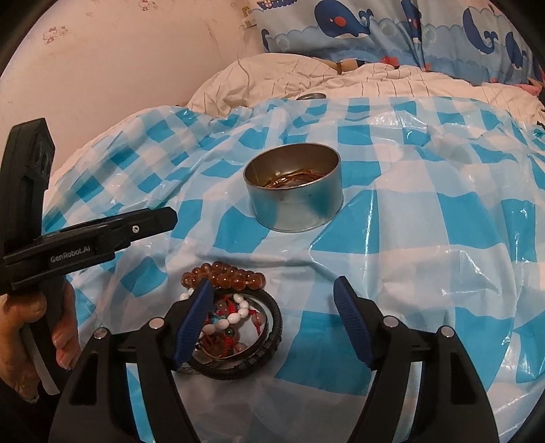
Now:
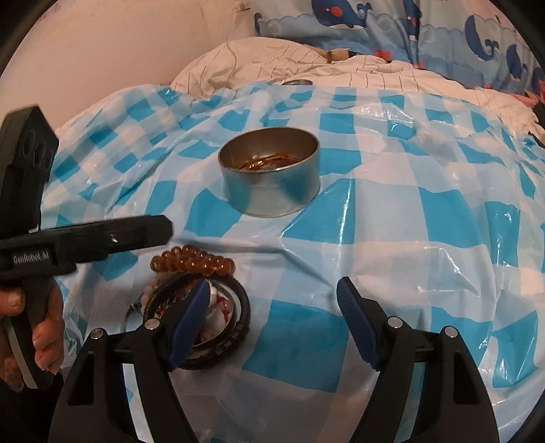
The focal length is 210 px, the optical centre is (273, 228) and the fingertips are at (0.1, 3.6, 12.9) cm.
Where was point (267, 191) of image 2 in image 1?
[293, 206]
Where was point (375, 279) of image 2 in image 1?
[400, 286]
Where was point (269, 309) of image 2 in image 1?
[300, 319]
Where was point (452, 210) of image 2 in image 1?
[470, 212]
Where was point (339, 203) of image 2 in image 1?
[362, 214]
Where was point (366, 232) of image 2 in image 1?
[390, 240]
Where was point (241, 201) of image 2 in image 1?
[268, 217]
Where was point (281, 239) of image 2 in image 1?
[309, 252]
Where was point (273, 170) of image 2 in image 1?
[297, 186]
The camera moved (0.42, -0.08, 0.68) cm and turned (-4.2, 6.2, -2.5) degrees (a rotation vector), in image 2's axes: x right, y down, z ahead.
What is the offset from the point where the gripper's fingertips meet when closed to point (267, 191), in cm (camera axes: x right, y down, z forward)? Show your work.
Match in image 1: (293, 206)
Lens distortion: small
Without the rotation = (293, 206) rotated by (4.2, -6.2, 2.5) degrees = (272, 191)
Parallax in x = 272 - 267 = 5 px, too small to triangulate
Depth ≈ 17.3 cm
Right of the camera = (x - centre x) * depth / focal length = (267 - 273) * 17.3 / 210 = -0.5 cm
Down from the camera = (y - centre y) * depth / focal length = (191 - 228) * 17.3 / 210 = -3.0 cm
Offset = (right, down, depth) - fingertips = (-0.5, -3.0, 17.3) - (0.1, 3.6, 12.9) = (-0.6, -6.6, 4.4) cm
Is that point where the fingertips would close? no
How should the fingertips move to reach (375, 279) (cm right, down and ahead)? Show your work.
Match in image 1: (400, 286)
Lens distortion: too large to triangulate
Depth ≈ 12.5 cm
Right of the camera ≈ 6.8 cm
Down from the camera ≈ 3.4 cm
Offset = (right, down, depth) - fingertips = (6.8, 3.4, 12.5) - (0.1, 3.6, 12.9) = (6.7, -0.2, -0.4) cm
Is that point where the fingertips would close? no
